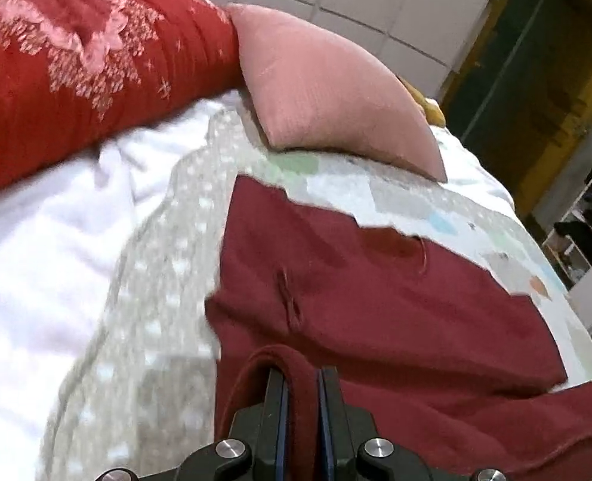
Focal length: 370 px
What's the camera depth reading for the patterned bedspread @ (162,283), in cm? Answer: 27.2 centimetres
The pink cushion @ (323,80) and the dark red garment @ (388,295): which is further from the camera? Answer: The pink cushion
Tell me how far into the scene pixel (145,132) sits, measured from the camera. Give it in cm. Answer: 43.9 centimetres
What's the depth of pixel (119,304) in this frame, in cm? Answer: 23.8 centimetres
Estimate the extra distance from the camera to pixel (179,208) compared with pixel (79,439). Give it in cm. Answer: 18.9 centimetres
